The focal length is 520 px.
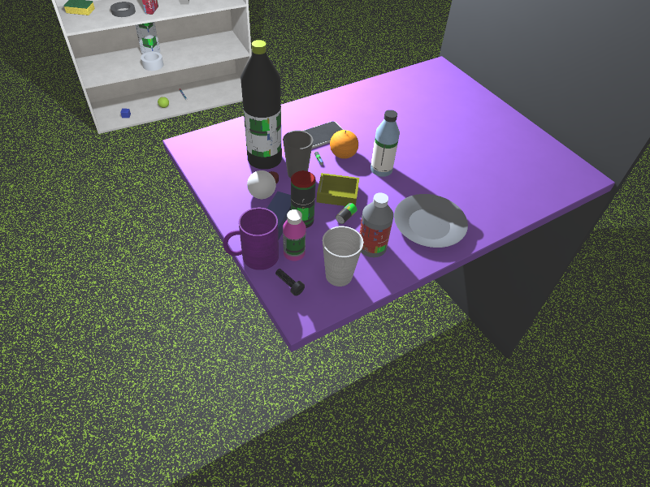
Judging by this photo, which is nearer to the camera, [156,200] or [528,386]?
[528,386]

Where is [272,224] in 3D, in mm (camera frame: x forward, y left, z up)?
(1076, 109, 40)

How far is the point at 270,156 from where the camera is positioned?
4.173ft

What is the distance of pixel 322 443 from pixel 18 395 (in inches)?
42.96

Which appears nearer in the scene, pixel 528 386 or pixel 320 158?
pixel 320 158

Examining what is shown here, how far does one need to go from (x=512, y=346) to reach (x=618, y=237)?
96.9cm

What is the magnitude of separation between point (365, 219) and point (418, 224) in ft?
0.624

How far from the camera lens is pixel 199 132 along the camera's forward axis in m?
1.381

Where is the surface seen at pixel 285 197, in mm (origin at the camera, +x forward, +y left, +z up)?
(1176, 90, 105)

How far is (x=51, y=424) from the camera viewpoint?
69.64 inches

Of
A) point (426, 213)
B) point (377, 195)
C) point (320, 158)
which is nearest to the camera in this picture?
point (377, 195)

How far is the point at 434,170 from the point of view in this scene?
1.328 m

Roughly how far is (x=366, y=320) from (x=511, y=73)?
1.078m

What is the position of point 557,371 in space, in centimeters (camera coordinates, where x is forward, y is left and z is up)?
(199.6, -89.9, -49.4)

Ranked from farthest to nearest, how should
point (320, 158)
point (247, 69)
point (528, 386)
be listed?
point (528, 386), point (320, 158), point (247, 69)

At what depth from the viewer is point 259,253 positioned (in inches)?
41.29

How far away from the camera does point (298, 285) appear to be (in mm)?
1031

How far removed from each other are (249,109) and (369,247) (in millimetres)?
415

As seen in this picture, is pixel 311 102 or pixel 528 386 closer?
pixel 311 102

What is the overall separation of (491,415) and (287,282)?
119.4 cm

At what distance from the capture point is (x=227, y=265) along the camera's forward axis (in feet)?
7.402

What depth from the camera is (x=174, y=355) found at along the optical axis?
1.960 metres

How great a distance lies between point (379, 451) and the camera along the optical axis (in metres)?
1.763
